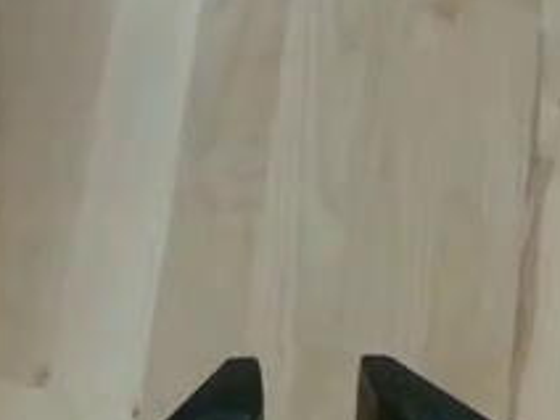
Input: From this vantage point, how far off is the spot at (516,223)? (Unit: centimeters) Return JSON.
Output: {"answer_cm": 46.4}
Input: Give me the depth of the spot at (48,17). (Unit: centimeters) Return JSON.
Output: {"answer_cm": 46.5}
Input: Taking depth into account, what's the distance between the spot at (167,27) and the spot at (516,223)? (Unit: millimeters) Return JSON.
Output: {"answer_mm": 216}
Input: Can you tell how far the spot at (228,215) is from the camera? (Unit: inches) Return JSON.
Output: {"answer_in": 17.8}
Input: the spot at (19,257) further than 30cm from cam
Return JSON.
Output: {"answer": true}
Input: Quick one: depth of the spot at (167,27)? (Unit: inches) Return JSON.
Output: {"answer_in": 18.5}
